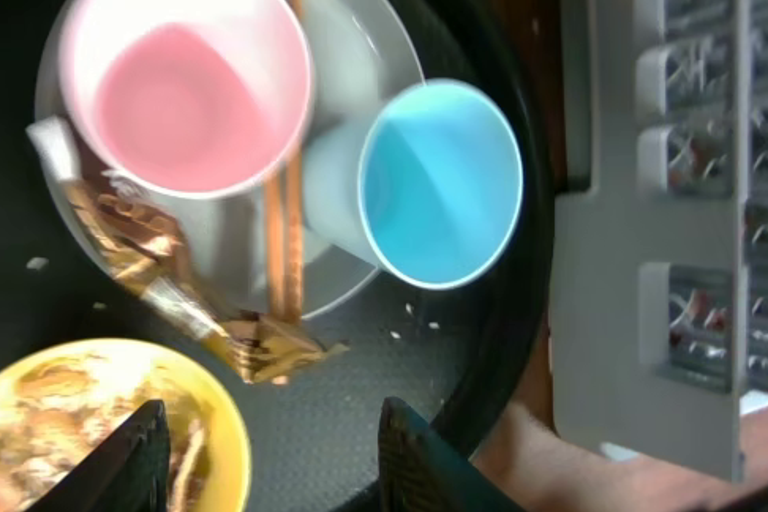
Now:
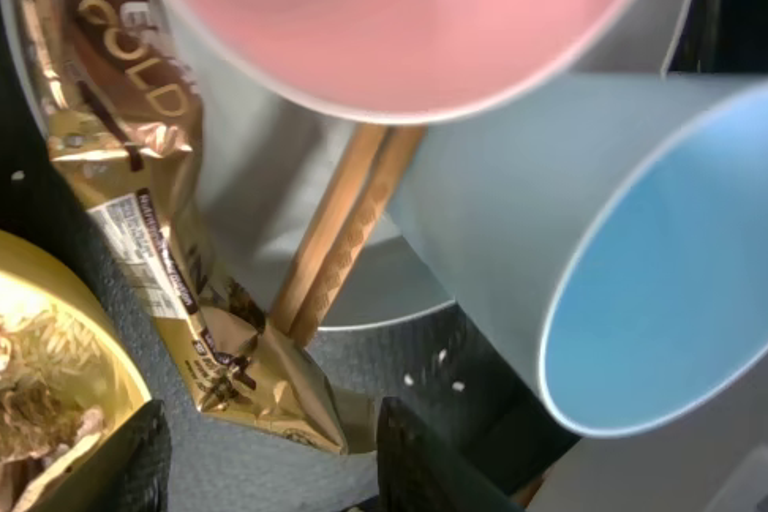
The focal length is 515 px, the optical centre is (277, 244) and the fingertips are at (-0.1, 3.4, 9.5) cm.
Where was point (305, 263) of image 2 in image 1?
[272, 279]
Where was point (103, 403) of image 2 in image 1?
[199, 426]
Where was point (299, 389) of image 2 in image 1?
[289, 338]
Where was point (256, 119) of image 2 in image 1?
[213, 216]
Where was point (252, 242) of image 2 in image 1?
[245, 286]
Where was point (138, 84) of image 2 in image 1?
[139, 223]
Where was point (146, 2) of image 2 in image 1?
[127, 185]
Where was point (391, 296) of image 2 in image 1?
[345, 281]
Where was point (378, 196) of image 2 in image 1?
[293, 223]
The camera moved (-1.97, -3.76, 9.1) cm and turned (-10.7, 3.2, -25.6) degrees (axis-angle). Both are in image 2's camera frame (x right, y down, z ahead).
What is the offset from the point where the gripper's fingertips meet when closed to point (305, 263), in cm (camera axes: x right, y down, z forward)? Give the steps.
Same point in image 1: (272, 279)
Lens distortion: small
Without the rotation = (272, 279) rotated by (10.7, -3.2, 25.6) degrees = (251, 174)
Disparity in y = 174 - 263 = -89 px
Pixels from centre = 174 - 244 = -70 px
Depth = (focal length · move down - pixels from centre · move ahead) / disparity = (515 · (-3.76) - (-70) · 9.1) / (-89) = (-1936.4 - (-637)) / (-89) = -1299.4 / (-89) = 14.6 cm
Right of the camera = (x - centre x) · depth / focal length = (305 - 277) · 14.6 / 515 = 0.8 cm
Down from the camera = (y - centre y) · depth / focal length = (263 - 244) · 14.6 / 515 = 0.5 cm
From the fingertips = (right, down, depth) - fingertips = (0.8, 0.5, 14.6) - (-0.1, 3.4, 9.5) = (0.9, -2.9, 5.1) cm
Between the fingers? no
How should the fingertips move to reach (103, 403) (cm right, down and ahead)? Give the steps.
Same point in image 1: (199, 426)
Lens distortion: small
Without the rotation = (199, 426) rotated by (10.7, -3.2, 25.6) degrees = (125, 273)
Disparity in y = 273 - 403 = -130 px
Pixels from centre = 273 - 244 = 29 px
Depth = (focal length · move down - pixels from centre · move ahead) / disparity = (515 · (-3.76) - 29 · 9.1) / (-130) = (-1936.4 - 263.9) / (-130) = -2200.3 / (-130) = 16.9 cm
Right of the camera = (x - centre x) · depth / focal length = (103 - 277) · 16.9 / 515 = -5.7 cm
Down from the camera = (y - centre y) · depth / focal length = (403 - 244) · 16.9 / 515 = 5.2 cm
From the fingertips = (right, down, depth) - fingertips = (-5.7, 5.2, 16.9) - (-0.1, 3.4, 9.5) = (-5.6, 1.8, 7.4) cm
Between the fingers? no
